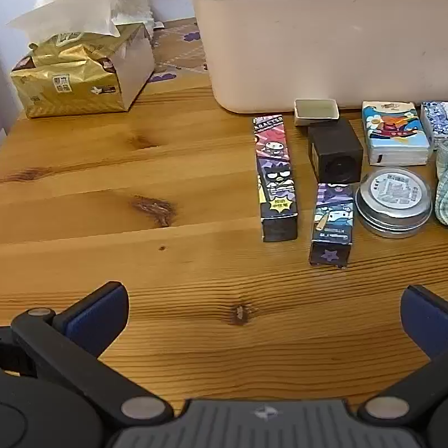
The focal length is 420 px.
**Question:** If the dark brown box at (335, 156) were shoved to the left across the picture, would it head toward the edge or the middle?
A) the edge B) the middle
**Answer:** B

**Question:** If your backpack had only a little room left, which would be harder to squeeze in: the long cartoon box at (275, 175) or the pink plastic bin at (349, 47)?
A) the long cartoon box B) the pink plastic bin
**Answer:** B

